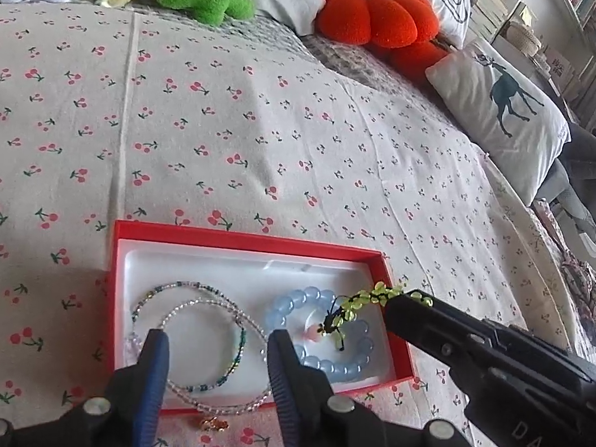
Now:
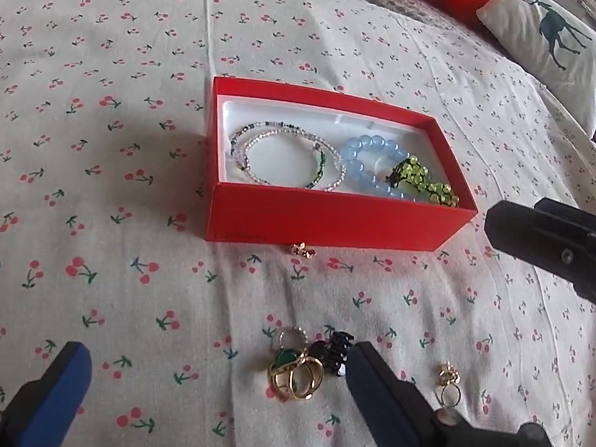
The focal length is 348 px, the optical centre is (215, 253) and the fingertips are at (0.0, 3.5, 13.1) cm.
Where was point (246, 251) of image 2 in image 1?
[151, 434]
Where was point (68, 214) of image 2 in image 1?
out of view
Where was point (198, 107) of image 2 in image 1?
[100, 226]
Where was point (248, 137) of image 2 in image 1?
[153, 310]
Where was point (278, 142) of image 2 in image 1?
[190, 317]
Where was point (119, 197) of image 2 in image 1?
[4, 367]
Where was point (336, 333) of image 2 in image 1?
out of view
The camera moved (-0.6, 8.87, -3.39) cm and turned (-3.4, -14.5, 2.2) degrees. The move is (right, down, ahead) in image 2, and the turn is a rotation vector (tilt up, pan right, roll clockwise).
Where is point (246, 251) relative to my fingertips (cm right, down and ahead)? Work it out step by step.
In image 1: (151, 434)
Lens distortion: too large to triangulate
Depth by eye ≈ 20.8 cm
Right of the camera = (x − centre x) × depth / focal length = (246 − 215) × 20.8 / 348 = 1.9 cm
Down from the camera = (y − centre y) × depth / focal length = (251 − 253) × 20.8 / 348 = -0.1 cm
From the fingertips = (right, down, depth) − fingertips = (1.9, -0.1, 20.8) − (0.0, 3.5, 13.1) = (1.9, -3.6, 7.7) cm
Between the fingers? no
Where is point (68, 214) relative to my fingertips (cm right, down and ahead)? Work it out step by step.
In image 1: out of view, so can't triangulate
Depth by eye ≈ 20.0 cm
Right of the camera ≈ -9.1 cm
Down from the camera ≈ -2.4 cm
From the fingertips = (right, down, depth) − fingertips = (-9.1, -2.4, 20.0) − (0.0, 3.5, 13.1) = (-9.1, -5.9, 6.9) cm
Between the fingers? no
